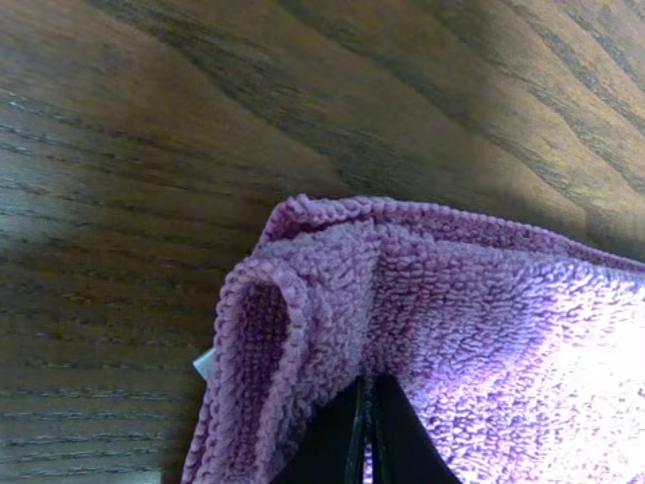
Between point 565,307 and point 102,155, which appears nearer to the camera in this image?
point 102,155

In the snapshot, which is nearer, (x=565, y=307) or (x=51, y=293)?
(x=51, y=293)

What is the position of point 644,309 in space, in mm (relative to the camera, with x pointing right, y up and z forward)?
(91, -19, 115)

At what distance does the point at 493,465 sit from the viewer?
117 millimetres

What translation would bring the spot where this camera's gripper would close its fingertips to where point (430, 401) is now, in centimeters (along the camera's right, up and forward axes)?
(1.8, -0.4, 0.7)

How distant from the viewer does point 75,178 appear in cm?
6.8

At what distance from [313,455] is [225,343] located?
25mm

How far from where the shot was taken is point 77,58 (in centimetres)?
6.5

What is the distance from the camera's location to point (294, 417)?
0.255ft

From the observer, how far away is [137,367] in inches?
3.09

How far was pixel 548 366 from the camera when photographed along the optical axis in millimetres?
111

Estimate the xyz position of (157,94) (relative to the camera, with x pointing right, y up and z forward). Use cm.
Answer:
(-2.5, 2.3, 7.0)

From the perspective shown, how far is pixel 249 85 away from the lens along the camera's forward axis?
7.4 centimetres

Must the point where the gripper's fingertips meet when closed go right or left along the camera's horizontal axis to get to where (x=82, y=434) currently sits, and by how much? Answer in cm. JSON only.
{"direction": "left", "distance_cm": 4.9}

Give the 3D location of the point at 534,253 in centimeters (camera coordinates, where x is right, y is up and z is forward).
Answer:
(5.1, -0.3, 10.1)

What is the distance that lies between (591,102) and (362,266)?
0.259ft

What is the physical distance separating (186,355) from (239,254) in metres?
0.021

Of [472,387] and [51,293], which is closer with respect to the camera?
[51,293]

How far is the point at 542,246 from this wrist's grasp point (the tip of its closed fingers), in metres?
0.057

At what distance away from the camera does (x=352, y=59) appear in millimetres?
80

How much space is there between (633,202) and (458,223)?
71 millimetres

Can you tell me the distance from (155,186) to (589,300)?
0.103m

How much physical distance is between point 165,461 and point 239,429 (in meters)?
0.016

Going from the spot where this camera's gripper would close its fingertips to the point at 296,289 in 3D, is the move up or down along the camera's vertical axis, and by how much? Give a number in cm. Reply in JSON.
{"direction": "up", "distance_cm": 2.6}

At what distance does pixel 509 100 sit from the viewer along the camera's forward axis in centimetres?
9.6
